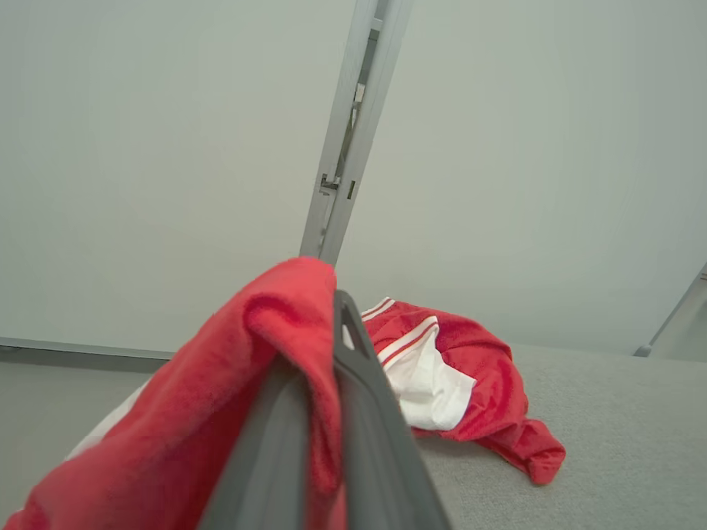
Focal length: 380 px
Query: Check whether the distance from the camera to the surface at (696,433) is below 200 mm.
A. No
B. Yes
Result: A
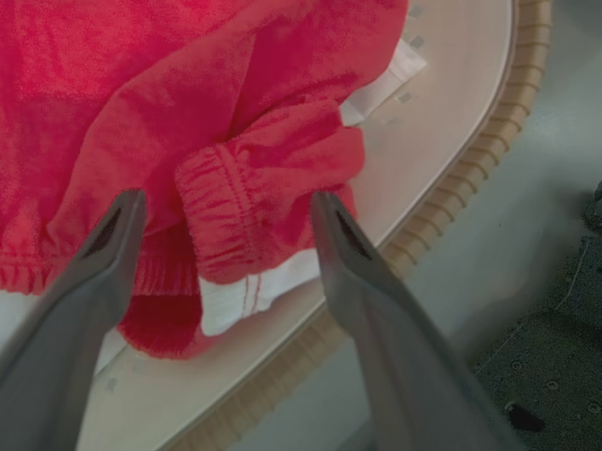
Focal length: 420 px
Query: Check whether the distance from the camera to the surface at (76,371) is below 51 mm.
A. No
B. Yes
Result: A
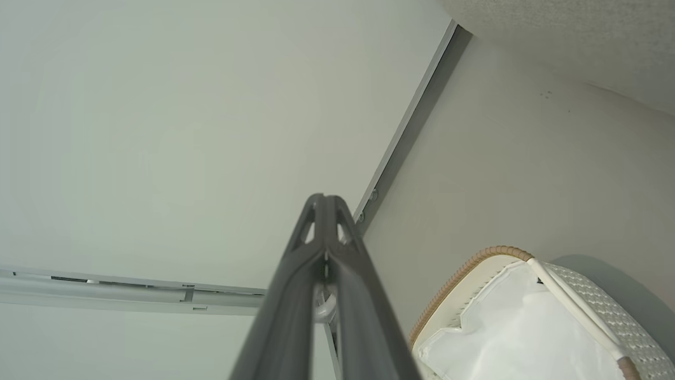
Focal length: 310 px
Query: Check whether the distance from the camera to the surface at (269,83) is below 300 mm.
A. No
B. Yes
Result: A
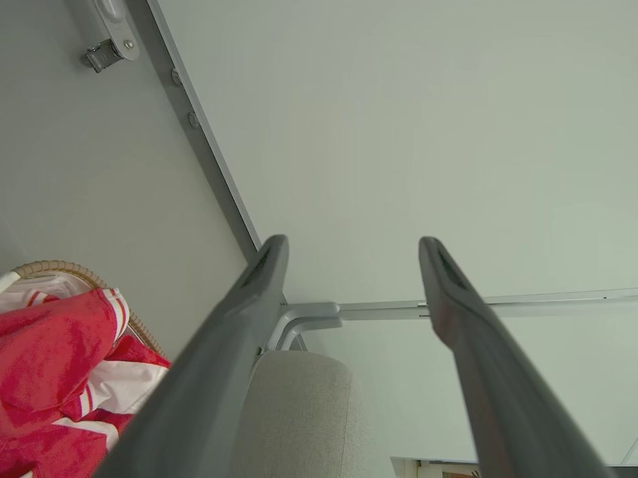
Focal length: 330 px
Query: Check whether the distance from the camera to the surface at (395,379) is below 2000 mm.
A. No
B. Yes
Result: B
